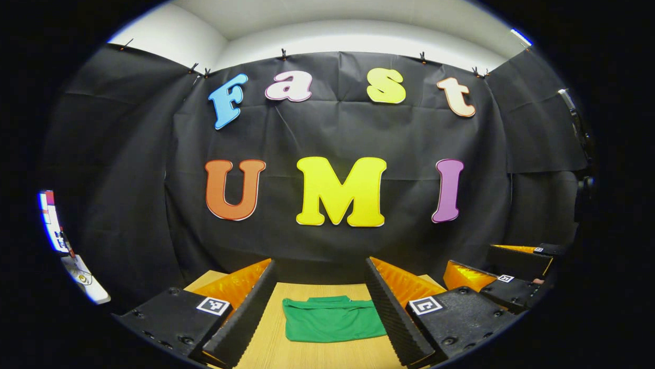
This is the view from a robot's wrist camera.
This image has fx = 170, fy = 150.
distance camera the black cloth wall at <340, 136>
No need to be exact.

24 inches

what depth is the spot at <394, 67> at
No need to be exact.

24 inches

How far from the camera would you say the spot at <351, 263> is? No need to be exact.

25 inches

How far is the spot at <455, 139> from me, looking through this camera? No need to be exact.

23 inches

